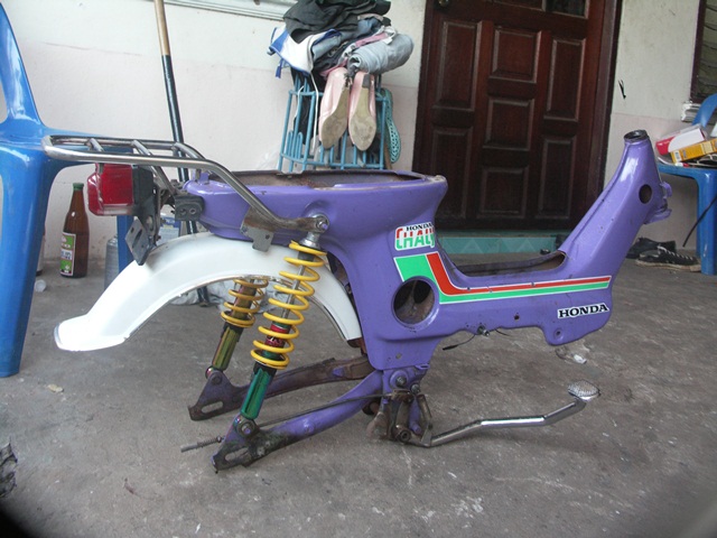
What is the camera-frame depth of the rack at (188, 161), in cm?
96.6
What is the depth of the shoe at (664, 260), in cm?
333.6
